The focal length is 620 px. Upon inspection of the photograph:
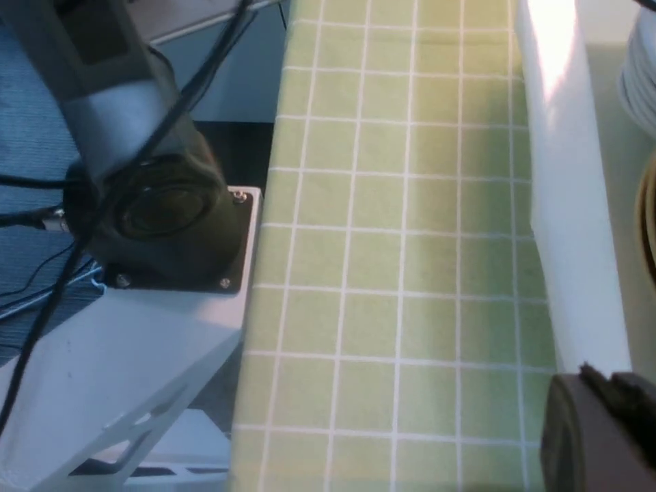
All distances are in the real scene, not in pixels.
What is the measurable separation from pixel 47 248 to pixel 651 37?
1235 mm

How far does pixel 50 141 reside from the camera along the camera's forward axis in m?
1.423

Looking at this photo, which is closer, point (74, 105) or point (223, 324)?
point (74, 105)

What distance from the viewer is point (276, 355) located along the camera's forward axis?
1.350ft

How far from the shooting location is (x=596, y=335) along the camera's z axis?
0.260m

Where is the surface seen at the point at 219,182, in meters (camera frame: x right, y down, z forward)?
(-0.064, -0.038, 0.376)

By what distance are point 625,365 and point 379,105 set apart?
299 mm

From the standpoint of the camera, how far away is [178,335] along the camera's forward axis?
44.2 cm

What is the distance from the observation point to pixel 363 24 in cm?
52.6

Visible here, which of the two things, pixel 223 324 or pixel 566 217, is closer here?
pixel 566 217

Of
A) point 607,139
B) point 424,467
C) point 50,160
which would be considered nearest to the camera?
point 424,467

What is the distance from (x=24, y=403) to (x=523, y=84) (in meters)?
0.450

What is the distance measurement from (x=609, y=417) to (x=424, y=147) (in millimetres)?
395

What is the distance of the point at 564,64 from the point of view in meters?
0.340

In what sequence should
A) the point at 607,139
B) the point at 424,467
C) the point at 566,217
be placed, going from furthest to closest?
1. the point at 607,139
2. the point at 424,467
3. the point at 566,217

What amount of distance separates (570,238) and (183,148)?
0.206 m

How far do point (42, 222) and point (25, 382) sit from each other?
0.121 metres

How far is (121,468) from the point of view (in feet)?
1.828

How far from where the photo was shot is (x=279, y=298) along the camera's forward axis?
42.8cm

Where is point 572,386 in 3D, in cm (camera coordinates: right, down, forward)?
(4.1, 2.3, 10.0)

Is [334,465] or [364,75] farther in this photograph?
[364,75]

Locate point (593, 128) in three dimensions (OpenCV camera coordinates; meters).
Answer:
(0.139, -0.062, 0.319)

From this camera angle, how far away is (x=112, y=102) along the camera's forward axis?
30.6cm
